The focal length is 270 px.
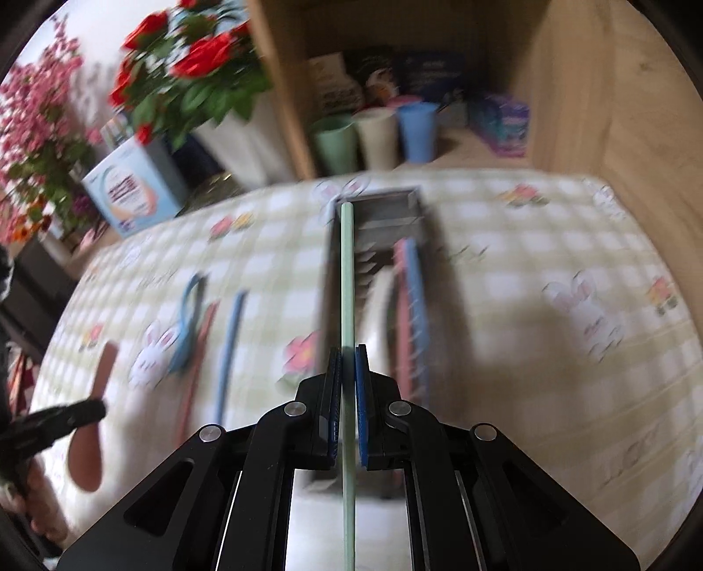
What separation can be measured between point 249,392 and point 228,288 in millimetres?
137

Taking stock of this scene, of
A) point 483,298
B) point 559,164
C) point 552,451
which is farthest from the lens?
point 559,164

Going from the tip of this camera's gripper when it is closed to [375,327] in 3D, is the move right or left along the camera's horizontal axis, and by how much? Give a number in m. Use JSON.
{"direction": "right", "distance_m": 0.020}

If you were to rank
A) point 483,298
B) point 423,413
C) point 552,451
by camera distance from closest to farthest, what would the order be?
1. point 423,413
2. point 552,451
3. point 483,298

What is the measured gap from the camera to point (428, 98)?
1.608 feet

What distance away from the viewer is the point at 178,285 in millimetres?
326

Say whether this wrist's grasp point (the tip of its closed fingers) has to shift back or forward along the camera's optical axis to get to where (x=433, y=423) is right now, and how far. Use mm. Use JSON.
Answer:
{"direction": "back", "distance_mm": 59}

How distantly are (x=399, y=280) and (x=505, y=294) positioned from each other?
0.102 m

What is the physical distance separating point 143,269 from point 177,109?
0.278 m

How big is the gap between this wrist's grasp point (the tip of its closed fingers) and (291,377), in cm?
10.4

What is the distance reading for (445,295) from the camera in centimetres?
23.4

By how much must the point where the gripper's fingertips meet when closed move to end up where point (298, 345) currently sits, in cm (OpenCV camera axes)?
(-4.4, 1.1, 10.4)

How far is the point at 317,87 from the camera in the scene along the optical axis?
0.432 m

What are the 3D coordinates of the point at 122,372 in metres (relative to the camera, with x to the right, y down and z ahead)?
(-0.291, 0.105, 0.251)

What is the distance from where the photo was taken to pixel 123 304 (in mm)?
337

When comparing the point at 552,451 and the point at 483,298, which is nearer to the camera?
the point at 552,451

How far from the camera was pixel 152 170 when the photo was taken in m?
0.443

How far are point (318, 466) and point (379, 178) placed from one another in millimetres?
378

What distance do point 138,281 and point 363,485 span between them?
1.485 feet

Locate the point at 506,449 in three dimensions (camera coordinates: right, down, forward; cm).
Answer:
(4.3, 4.3, 5.4)

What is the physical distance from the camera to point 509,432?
150mm

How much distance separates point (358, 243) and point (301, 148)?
182 mm

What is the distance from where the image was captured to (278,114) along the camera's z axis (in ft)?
1.028

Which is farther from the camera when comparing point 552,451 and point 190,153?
point 190,153

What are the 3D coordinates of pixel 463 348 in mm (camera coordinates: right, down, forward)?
(93, 46, 199)

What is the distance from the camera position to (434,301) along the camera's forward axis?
0.765ft

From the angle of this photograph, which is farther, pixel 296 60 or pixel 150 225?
pixel 150 225
